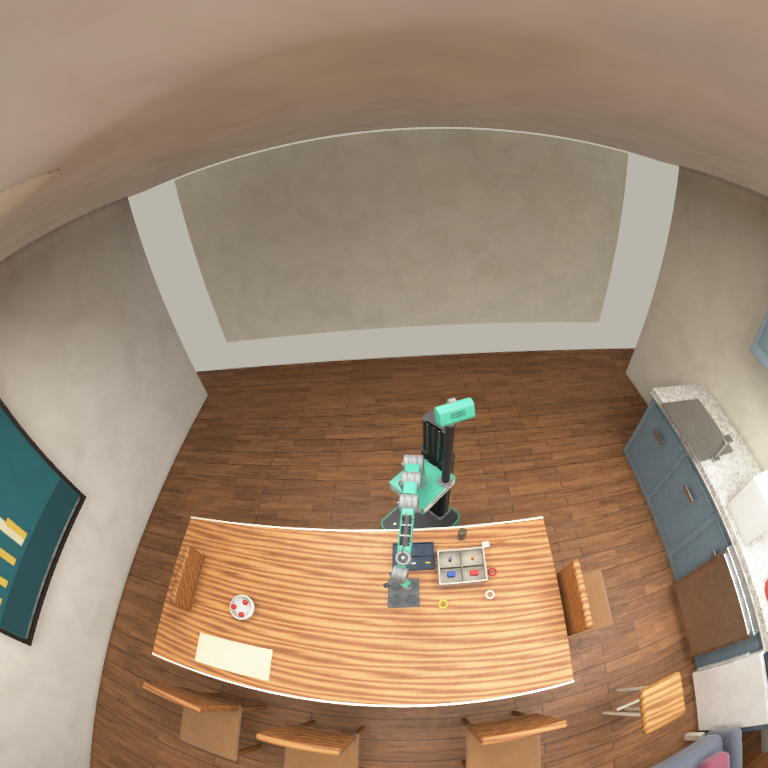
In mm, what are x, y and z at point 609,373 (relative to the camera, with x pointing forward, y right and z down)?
(3919, 3168, -147)

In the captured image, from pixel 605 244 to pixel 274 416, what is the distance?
5409mm

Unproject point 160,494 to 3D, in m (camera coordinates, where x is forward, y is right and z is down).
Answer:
(3.057, -2.560, 1.266)

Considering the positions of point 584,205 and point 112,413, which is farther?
point 584,205

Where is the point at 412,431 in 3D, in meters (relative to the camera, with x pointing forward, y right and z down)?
(3.543, 0.307, 0.512)

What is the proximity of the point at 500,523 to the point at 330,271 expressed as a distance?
3995 mm

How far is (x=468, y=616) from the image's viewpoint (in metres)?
1.471

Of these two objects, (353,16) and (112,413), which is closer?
(353,16)

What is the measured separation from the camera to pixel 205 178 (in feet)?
11.704

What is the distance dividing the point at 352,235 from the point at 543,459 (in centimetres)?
367.7

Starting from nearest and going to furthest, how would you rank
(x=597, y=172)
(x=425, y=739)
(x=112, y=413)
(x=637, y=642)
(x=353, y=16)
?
1. (x=353, y=16)
2. (x=425, y=739)
3. (x=637, y=642)
4. (x=112, y=413)
5. (x=597, y=172)

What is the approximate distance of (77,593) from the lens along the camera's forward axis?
1570mm

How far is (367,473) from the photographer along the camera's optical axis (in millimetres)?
3178

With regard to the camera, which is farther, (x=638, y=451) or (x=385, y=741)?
(x=638, y=451)

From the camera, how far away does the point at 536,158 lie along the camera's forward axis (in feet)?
11.001

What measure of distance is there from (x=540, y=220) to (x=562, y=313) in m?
1.664

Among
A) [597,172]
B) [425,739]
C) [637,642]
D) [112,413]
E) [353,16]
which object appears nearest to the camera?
[353,16]

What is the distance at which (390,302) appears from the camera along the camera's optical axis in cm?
491.5

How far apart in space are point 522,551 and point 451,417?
3.421 feet

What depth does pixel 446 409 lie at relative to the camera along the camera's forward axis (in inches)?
58.40

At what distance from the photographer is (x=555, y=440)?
3.217 metres

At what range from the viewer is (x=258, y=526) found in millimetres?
2009

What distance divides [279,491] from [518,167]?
4.840 m
